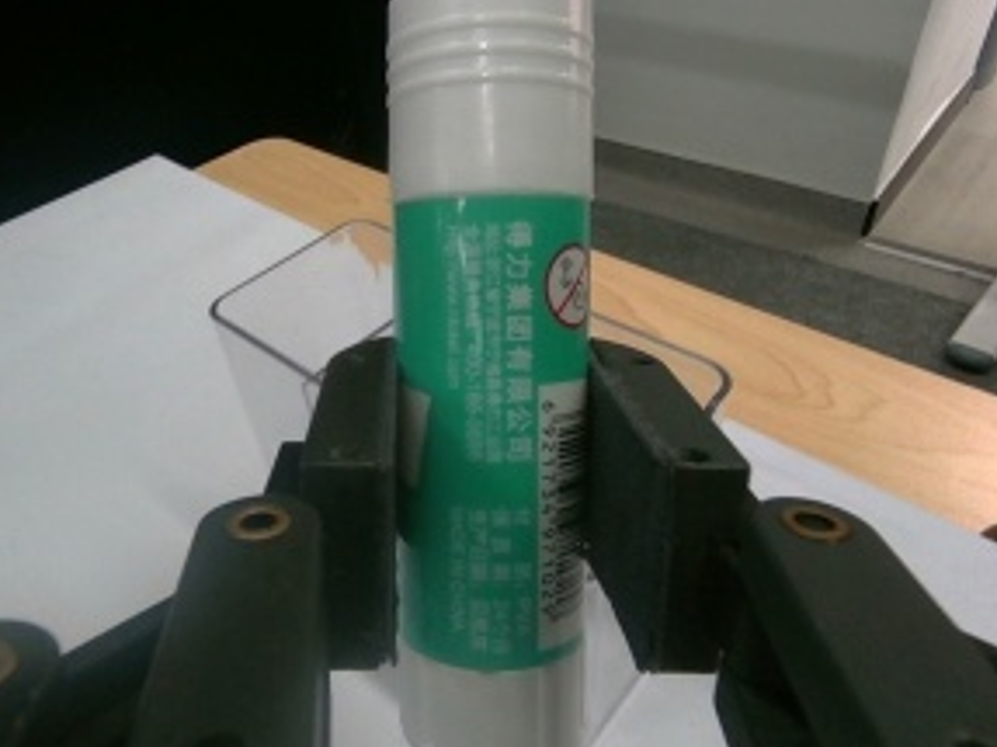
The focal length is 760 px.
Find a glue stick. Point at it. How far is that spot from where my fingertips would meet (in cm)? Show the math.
Where the fingertips would meet: pixel (482, 404), depth ≈ 11.2 cm
Glue stick: pixel (488, 22), depth ≈ 8.5 cm
Forward = object depth − fingertip depth = 8.5 − 11.2 = -2.7 cm
Right of the fingertips ≈ -0.1 cm
Down from the fingertips ≈ -4.5 cm
Total distance = √(forward² + right² + down²) = √((-2.7)² + (-0.1)² + (-4.5)²) = 5.2 cm
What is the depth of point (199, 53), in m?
0.911
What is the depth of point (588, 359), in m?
0.094
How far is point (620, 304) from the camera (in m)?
0.397
